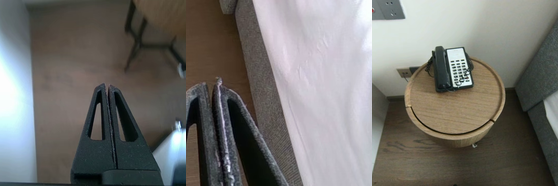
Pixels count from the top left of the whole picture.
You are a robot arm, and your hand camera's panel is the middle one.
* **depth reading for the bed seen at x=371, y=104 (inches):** 14.3
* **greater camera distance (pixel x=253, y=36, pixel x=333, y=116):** pixel x=253, y=36
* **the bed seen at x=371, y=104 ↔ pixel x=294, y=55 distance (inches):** 6.6
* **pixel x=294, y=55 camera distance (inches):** 19.8
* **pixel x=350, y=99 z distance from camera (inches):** 15.4
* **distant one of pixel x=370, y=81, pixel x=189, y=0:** pixel x=189, y=0
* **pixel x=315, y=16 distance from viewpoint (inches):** 17.4
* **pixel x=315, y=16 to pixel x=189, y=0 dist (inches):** 26.3
